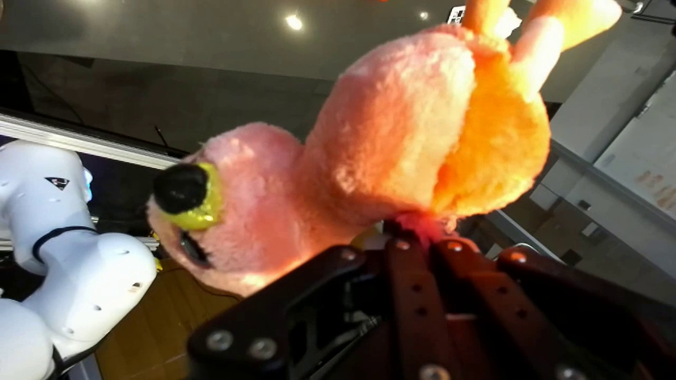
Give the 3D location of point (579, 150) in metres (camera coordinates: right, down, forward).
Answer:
(2.709, -0.445, 4.366)

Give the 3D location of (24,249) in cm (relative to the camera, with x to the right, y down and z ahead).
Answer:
(-44.7, 8.5, 55.2)

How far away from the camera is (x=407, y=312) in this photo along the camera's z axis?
89 mm

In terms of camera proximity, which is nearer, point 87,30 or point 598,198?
point 87,30

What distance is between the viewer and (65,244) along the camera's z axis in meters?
0.533

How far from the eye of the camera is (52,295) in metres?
0.502

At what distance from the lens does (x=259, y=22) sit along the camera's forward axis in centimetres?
71.9

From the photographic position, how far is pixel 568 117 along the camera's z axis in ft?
14.545

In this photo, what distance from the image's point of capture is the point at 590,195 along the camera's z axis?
4.290 m

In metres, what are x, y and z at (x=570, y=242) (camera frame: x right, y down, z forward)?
(2.611, 0.591, 4.363)

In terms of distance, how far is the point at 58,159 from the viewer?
2.229 ft

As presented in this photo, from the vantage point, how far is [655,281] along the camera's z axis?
3871 mm

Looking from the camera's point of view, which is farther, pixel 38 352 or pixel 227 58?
pixel 227 58

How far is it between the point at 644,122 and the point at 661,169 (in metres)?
0.498

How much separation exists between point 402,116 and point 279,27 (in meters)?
0.697

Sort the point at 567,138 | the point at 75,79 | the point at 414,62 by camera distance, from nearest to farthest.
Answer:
the point at 414,62
the point at 75,79
the point at 567,138

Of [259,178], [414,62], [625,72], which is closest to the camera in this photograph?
[414,62]

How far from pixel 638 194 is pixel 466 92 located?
4.911 metres

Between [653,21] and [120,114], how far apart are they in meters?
4.838

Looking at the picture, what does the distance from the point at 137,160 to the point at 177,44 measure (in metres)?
0.256

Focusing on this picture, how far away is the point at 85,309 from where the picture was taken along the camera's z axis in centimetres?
49.5

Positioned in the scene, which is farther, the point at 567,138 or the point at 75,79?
the point at 567,138

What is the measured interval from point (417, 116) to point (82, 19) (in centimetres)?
62.0
